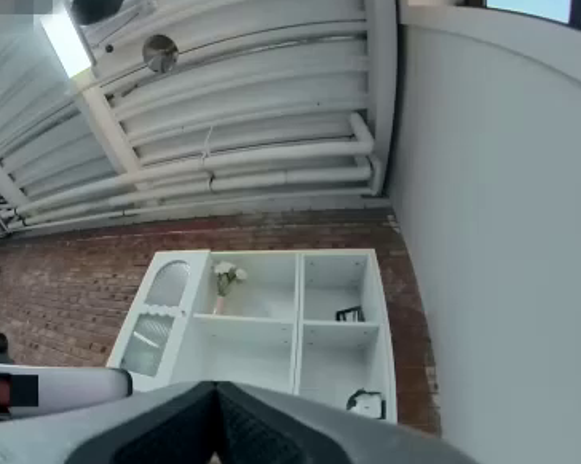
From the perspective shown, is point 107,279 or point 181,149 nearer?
point 107,279

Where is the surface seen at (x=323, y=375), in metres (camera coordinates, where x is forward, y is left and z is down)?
(0.911, -0.159, 0.575)

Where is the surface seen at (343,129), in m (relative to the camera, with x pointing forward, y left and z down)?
(1.793, -0.413, -0.747)

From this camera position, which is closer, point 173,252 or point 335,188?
point 173,252

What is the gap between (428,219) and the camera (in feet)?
4.029

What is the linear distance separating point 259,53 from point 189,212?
50.29 inches

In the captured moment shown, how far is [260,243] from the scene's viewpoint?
159.5cm

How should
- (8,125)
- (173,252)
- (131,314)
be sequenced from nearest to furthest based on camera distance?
(131,314) < (173,252) < (8,125)

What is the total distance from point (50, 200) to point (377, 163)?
2.835 meters

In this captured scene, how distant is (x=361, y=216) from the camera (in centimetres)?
172.5

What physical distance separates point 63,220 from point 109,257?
3.081 ft

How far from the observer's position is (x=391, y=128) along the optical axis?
1536mm

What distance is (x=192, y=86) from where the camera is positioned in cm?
150.7

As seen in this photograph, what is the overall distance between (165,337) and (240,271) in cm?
42.6

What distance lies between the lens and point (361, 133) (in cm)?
150.5

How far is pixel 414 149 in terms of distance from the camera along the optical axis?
1353 millimetres

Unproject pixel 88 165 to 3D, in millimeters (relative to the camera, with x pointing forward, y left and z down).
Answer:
(1867, 1984, -757)

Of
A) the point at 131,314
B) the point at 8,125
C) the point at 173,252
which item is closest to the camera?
the point at 131,314

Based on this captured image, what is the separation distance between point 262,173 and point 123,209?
125.5cm

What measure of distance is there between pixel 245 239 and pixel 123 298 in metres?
0.928

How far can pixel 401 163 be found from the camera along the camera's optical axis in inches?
61.40

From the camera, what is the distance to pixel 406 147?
1.458m
